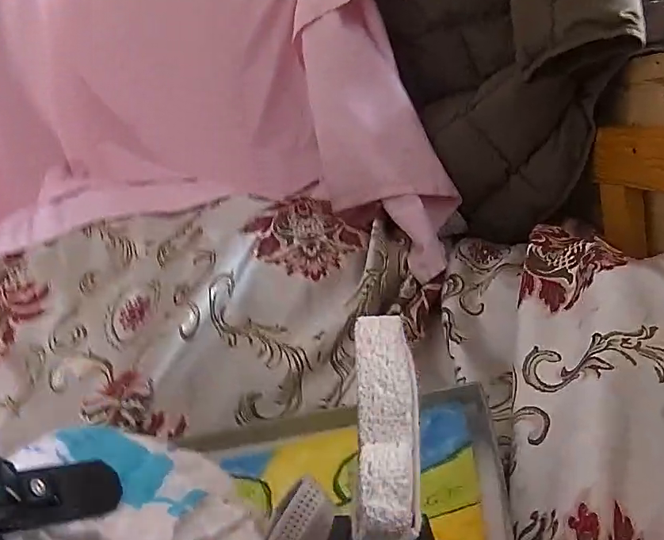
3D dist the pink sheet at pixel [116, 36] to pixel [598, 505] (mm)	977
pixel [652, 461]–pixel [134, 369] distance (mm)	413
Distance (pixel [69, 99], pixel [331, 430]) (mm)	778
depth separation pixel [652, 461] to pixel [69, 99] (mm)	662
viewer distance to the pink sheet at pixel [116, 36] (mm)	902
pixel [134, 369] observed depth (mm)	490
